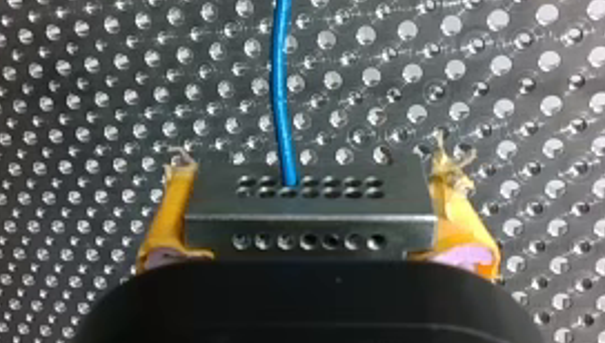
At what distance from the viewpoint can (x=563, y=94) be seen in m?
0.29

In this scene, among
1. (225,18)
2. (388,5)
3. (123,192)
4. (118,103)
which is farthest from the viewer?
(123,192)

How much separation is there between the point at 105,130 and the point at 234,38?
104 mm

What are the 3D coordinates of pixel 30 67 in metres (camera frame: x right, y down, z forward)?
(-0.158, -0.060, 0.388)

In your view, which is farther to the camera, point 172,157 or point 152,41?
point 172,157

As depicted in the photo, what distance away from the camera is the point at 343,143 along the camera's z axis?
0.34m

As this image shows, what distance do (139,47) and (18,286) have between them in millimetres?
209

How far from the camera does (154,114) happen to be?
373 mm

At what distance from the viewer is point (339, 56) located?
1.051 ft

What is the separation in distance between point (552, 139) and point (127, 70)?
222 millimetres

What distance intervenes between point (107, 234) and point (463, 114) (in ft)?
0.77

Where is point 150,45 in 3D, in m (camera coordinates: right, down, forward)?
(-0.081, -0.067, 0.353)

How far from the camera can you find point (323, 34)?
1.048 ft

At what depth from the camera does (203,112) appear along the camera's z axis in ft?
1.18

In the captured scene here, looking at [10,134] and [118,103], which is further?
[10,134]

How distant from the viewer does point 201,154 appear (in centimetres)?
37.0

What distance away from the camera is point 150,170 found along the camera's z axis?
0.39 meters

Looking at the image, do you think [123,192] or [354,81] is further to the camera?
[123,192]

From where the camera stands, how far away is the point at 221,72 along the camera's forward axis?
345 mm

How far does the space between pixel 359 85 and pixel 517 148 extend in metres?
0.08

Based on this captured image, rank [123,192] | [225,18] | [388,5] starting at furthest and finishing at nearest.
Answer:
[123,192] → [225,18] → [388,5]

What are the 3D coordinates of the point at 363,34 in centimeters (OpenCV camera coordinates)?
(2.9, -6.5, 31.3)

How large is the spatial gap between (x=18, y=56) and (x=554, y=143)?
0.973ft
